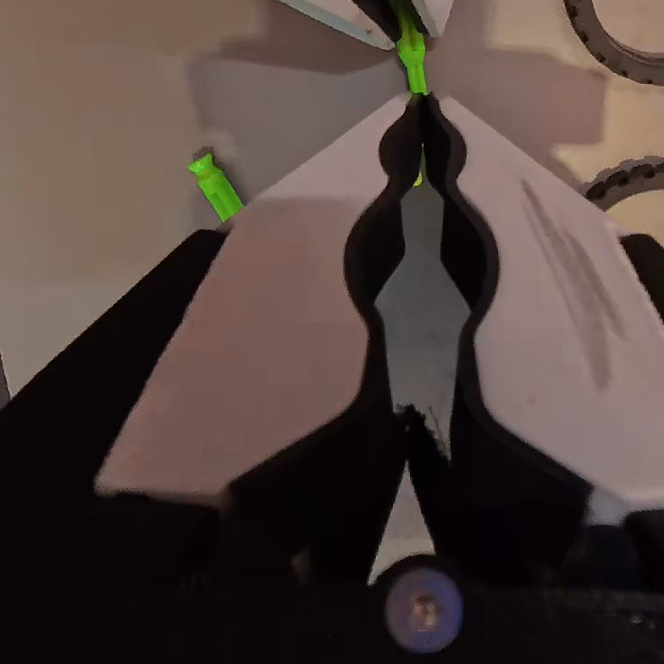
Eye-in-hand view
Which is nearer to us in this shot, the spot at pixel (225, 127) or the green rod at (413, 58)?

The green rod at (413, 58).

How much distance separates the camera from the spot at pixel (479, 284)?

10.1 centimeters.

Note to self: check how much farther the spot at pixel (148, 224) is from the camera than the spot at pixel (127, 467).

10.4 centimeters.

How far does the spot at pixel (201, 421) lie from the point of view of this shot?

7.6 centimeters.

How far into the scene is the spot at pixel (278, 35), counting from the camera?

14.6 centimeters.

